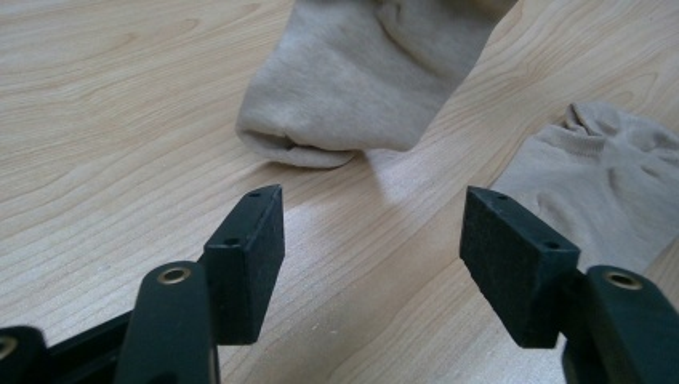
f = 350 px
beige sock pixel	(x=353, y=82)
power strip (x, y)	No power strip in this image.
